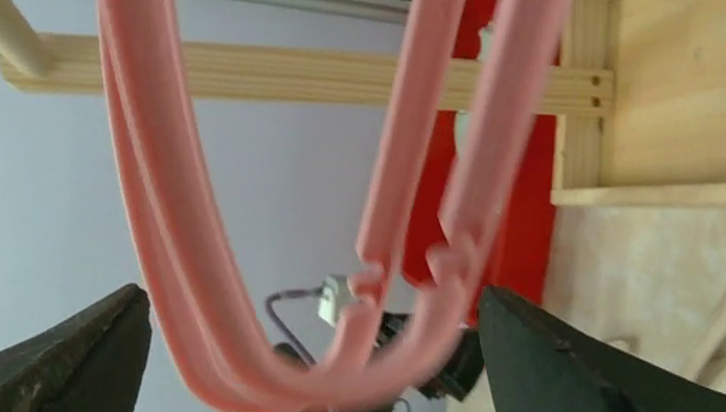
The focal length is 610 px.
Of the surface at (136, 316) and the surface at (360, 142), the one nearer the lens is the surface at (136, 316).
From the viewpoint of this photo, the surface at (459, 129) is 93.8 centimetres away.
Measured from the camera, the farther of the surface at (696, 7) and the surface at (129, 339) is the surface at (696, 7).
